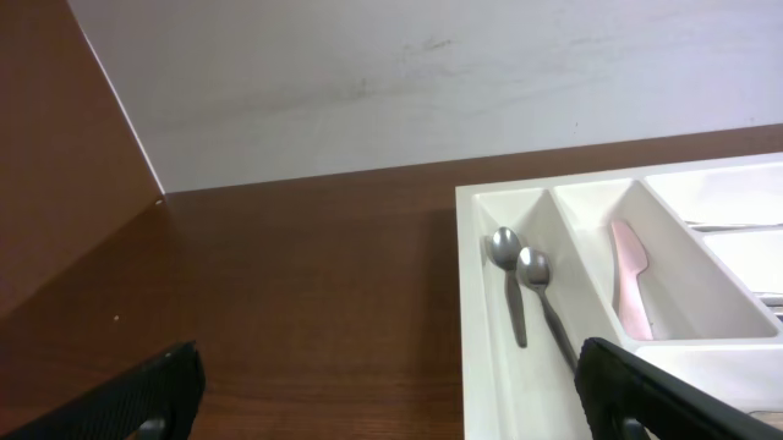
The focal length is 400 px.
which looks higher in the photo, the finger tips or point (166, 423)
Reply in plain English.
The finger tips are higher in the photo.
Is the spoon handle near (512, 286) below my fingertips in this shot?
No.
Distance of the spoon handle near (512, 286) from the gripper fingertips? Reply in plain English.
Approximately 11.0 in.
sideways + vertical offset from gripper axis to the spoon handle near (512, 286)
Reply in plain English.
You'd move 4.2 in right and 5.3 in down.
